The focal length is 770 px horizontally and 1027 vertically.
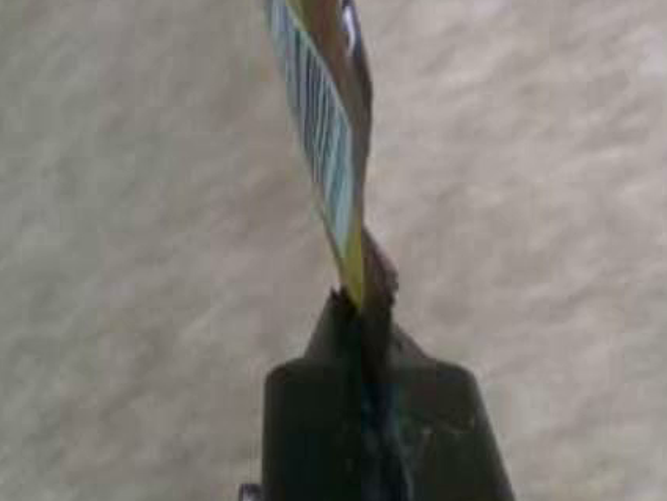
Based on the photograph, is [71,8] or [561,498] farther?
[71,8]

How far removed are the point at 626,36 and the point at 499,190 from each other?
6.9 centimetres

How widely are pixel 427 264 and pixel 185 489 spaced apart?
76 mm

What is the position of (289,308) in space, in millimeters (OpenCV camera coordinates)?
(-11, 11, 184)

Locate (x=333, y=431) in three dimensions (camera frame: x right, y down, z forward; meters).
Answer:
(0.000, 0.020, 0.112)

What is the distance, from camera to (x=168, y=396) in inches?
6.59

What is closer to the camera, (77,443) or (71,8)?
(77,443)

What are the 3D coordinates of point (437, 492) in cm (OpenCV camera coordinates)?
(1.4, 2.5, 10.4)

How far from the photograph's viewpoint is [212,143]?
0.670 ft

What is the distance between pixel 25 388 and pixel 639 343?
14.8 centimetres

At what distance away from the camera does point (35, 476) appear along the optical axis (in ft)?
0.504

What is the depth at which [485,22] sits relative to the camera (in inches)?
9.54

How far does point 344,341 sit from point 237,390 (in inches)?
1.90

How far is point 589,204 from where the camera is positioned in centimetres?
21.4

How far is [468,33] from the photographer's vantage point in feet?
0.784

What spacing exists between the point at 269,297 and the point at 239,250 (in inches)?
0.50

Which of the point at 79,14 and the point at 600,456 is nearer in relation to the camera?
the point at 600,456

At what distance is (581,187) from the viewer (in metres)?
0.217

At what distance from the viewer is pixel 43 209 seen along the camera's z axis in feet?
0.610

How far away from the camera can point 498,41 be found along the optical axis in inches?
9.43

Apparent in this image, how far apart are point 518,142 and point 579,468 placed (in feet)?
0.249
